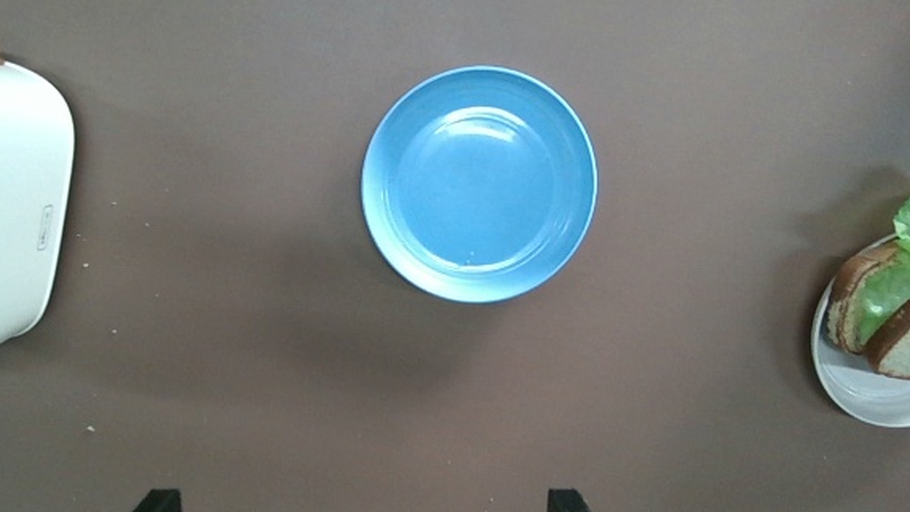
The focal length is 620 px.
Any idea how wide the blue plate near <481, 165> is (mm)? Digits only.
196
the depth at the blue plate near <481, 165> (mm)? Digits only.
532
